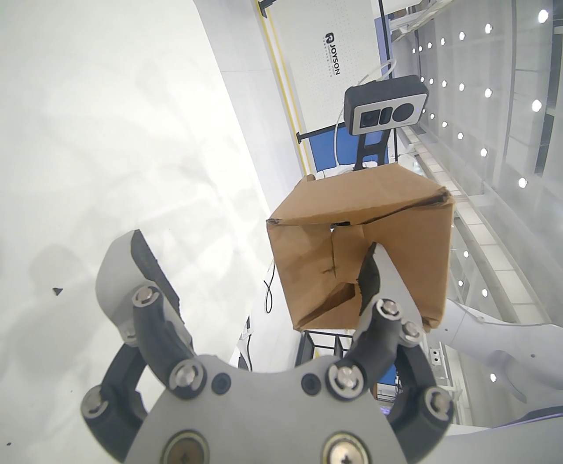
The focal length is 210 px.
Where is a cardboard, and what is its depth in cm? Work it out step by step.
Pixel: (388, 205)
Opposite edges: (271, 247), (449, 246)
Span in pixels = √((449 - 271)² + (247 - 246)²) = 178 px
Physical span ≈ 8.5 cm
Depth = focal length × physical span / span in pixels = 210 × 8.5 / 178 = 10.0 cm
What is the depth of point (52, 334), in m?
0.170
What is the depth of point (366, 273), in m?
0.107
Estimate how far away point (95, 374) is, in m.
0.197
